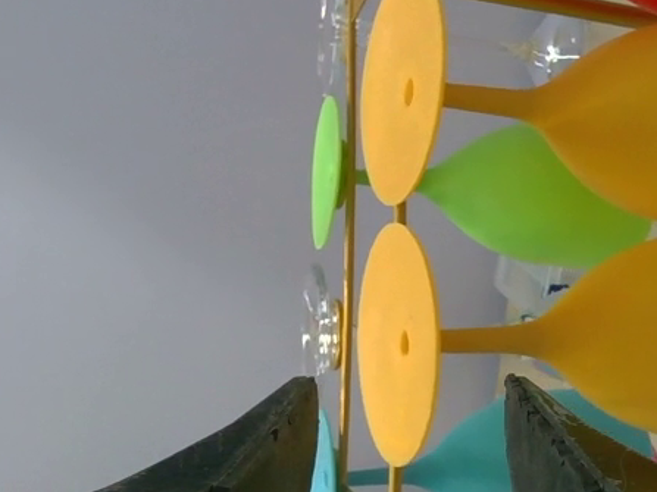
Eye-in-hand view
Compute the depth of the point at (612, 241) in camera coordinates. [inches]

12

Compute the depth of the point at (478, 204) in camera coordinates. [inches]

13

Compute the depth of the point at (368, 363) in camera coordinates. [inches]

9

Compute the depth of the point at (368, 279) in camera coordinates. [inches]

9

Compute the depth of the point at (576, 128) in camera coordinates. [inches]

9

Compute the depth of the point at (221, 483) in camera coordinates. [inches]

3

